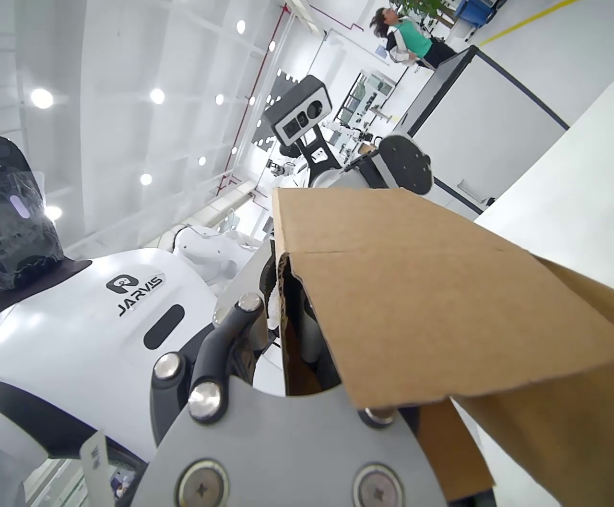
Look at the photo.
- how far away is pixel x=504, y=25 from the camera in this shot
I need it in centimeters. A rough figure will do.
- 274 centimeters
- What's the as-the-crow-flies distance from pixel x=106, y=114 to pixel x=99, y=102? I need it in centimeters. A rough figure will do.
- 19 centimeters
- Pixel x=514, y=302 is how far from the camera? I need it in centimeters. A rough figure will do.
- 7 centimeters
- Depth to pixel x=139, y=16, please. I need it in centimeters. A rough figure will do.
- 287 centimeters
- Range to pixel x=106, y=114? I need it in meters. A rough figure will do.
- 3.22 meters
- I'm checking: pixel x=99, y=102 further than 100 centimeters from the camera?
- Yes
